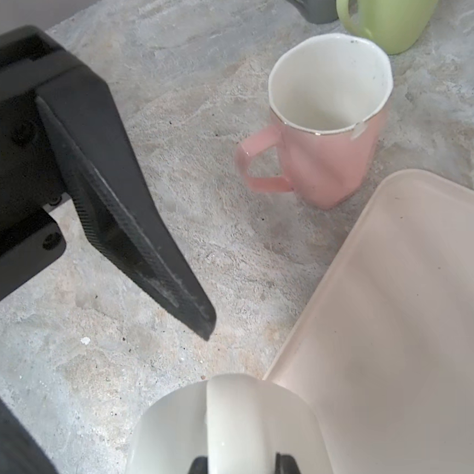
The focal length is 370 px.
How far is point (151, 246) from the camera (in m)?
0.121
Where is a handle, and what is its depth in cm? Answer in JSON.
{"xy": [272, 188], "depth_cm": 33.4}
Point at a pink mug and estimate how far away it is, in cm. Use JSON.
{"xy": [331, 76], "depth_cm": 29.1}
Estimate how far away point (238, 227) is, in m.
0.366
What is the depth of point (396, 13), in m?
0.358
